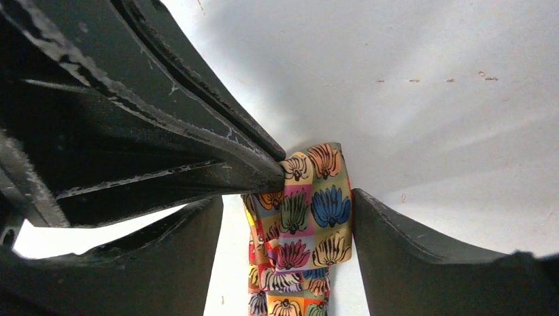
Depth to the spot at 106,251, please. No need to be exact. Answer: 76 mm.
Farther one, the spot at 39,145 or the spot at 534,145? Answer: The spot at 534,145.
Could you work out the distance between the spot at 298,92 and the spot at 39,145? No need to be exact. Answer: 103 mm.
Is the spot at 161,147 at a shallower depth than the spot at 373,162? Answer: Yes.
